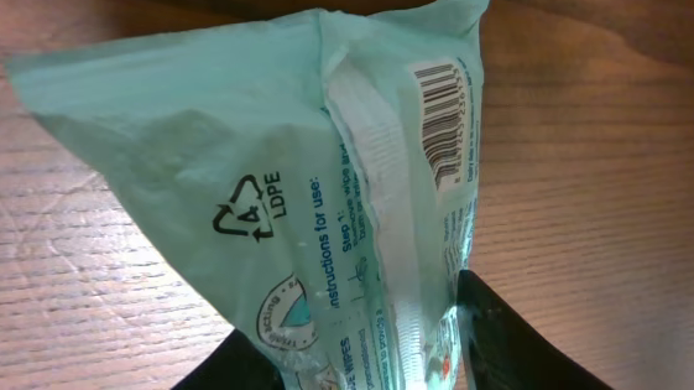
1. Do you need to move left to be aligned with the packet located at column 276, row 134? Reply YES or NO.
YES
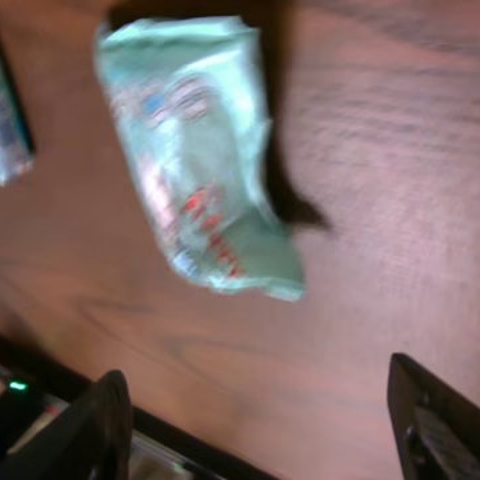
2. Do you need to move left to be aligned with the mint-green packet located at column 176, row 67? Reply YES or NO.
YES
